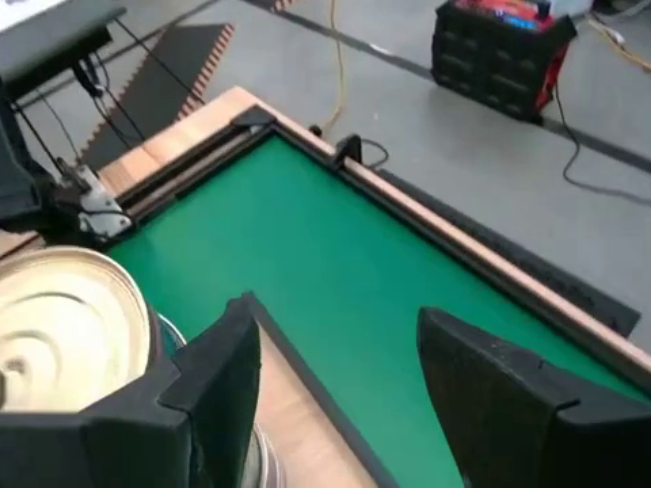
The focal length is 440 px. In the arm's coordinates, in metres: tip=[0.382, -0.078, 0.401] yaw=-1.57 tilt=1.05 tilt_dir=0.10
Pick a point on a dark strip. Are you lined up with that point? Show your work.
Dark strip: pixel (360, 448)
Going straight down, the gripper lands: below the image
Error right in the image ≈ -0.010 m
Error up in the image ≈ 0.028 m
Image right, in the arm's axes = (cos(yaw), sin(yaw)) = (cos(-1.57), sin(-1.57)) = (0.001, -1.000)
Image up, in the arm's axes = (-sin(yaw), cos(yaw)) = (1.000, 0.001)
Move = error right × image right + error up × image up = -0.010 × (0.001, -1.000) + 0.028 × (1.000, 0.001) = (0.028, 0.010) m
New position = tip + move = (0.382, -0.078) + (0.028, 0.010) = (0.410, -0.068) m
Length of the move = √(0.028² + 0.010²) = 0.030 m
Lined up (within 0.02 m)? 0.030 ≥ 0.02, so no
